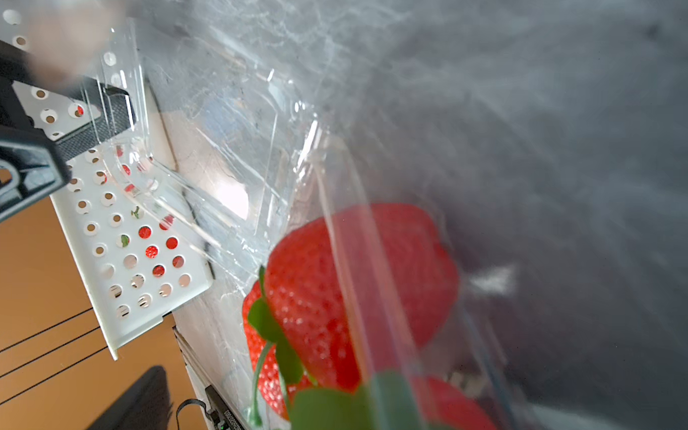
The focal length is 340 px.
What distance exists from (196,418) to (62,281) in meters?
0.31

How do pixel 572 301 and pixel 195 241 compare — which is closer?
pixel 572 301

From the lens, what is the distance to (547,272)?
0.243 feet

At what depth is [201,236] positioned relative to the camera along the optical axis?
0.26m

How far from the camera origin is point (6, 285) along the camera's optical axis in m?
0.49

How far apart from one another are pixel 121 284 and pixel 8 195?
138 mm

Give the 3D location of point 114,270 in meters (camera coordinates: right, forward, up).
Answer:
(-0.165, 0.229, -0.037)

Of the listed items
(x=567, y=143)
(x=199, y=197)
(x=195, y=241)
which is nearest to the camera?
(x=567, y=143)

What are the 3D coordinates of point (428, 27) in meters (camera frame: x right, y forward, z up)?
(0.018, 0.072, 0.037)

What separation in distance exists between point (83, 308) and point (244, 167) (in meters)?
0.59

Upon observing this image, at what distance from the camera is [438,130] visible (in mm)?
79

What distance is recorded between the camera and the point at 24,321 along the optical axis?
50.8cm

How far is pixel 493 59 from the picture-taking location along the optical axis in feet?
0.21

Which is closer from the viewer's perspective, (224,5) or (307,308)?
(307,308)

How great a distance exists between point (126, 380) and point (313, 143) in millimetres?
701

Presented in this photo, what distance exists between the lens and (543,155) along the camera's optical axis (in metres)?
0.07

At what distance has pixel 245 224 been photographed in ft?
0.61

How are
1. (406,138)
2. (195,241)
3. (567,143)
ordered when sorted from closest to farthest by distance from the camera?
1. (567,143)
2. (406,138)
3. (195,241)

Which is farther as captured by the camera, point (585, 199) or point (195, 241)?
point (195, 241)

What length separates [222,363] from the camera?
373 mm

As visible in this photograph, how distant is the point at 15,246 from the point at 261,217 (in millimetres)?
587

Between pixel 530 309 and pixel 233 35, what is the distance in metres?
0.13

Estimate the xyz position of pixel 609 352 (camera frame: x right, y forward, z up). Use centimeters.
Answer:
(4.9, 7.1, -2.4)
